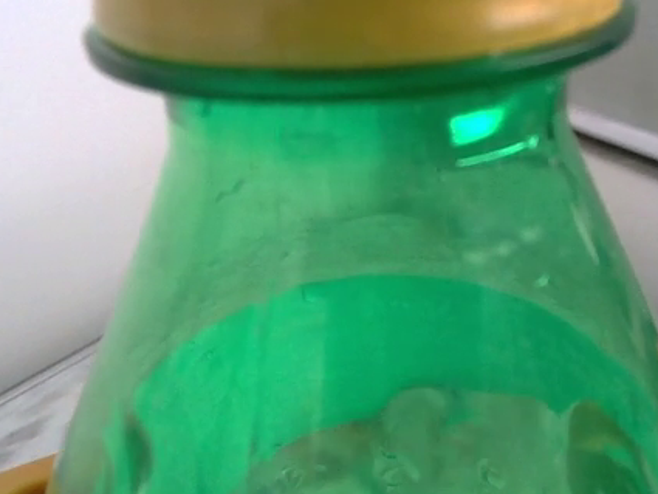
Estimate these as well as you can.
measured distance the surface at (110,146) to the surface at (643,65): 66.2 cm
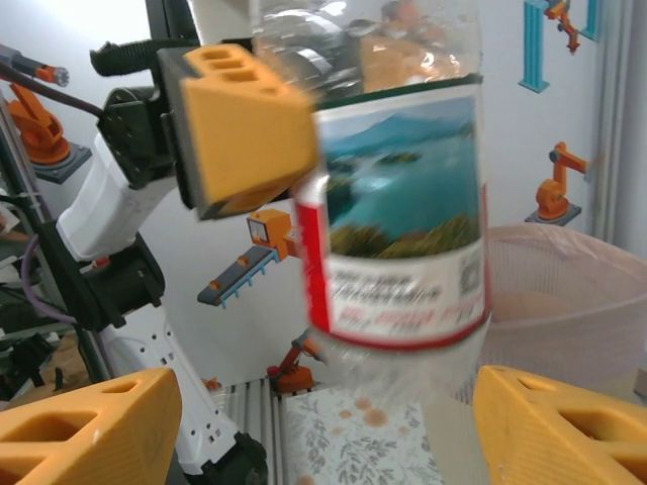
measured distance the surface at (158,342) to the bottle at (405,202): 41.6 cm
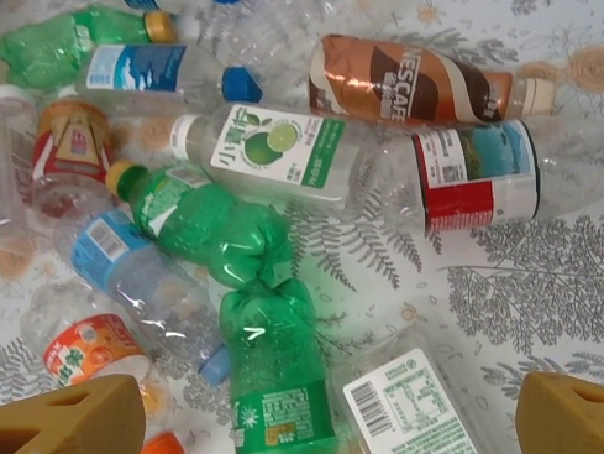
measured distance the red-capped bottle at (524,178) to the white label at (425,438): 15.3 cm
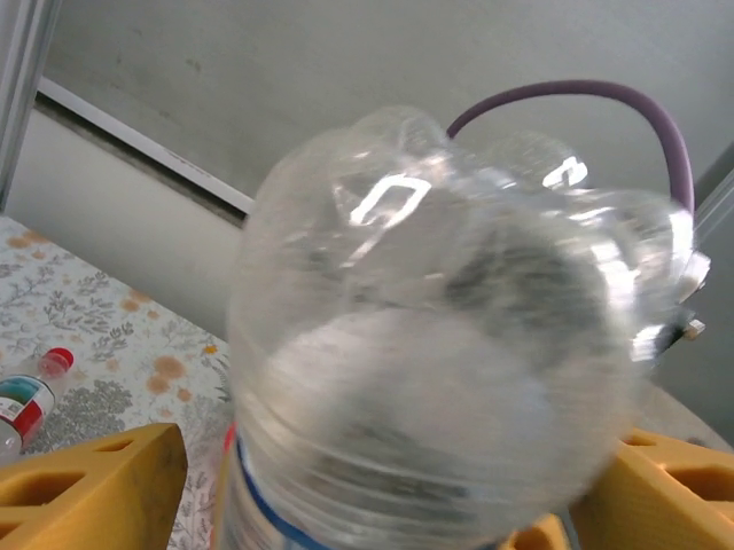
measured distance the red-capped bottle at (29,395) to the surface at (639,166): 86.7 cm
